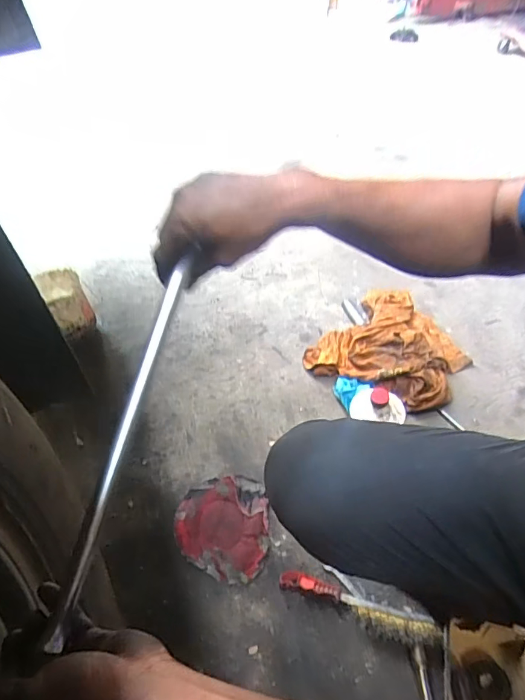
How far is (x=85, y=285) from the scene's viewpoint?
1.280m

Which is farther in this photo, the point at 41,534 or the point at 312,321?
the point at 312,321

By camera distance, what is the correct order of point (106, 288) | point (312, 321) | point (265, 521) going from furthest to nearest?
point (106, 288)
point (312, 321)
point (265, 521)

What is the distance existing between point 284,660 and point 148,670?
448 millimetres

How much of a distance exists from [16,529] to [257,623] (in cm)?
41.3

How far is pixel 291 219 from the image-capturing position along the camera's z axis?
0.388m

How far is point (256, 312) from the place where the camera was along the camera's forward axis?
115.0 centimetres

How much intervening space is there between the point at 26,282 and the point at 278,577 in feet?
1.915

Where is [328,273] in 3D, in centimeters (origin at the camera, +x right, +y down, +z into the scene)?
(17.8, -20.5, 120.7)

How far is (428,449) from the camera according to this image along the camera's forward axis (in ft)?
1.308

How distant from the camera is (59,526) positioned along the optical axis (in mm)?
508

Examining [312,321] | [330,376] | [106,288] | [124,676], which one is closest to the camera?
[124,676]

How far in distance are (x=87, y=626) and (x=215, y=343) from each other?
2.599 feet

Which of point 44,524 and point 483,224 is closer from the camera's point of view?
point 483,224

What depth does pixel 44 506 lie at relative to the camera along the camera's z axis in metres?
0.488

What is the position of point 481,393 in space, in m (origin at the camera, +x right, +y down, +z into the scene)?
(0.455, 0.091, 0.931)

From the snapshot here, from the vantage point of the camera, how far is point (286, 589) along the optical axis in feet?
2.286

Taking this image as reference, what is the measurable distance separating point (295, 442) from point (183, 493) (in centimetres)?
47.9

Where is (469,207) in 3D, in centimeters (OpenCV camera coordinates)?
(19.0, -13.1, 41.2)

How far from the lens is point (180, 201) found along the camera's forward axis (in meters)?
0.377

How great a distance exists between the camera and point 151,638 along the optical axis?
12.65 inches

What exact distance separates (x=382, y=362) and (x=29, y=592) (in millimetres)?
728
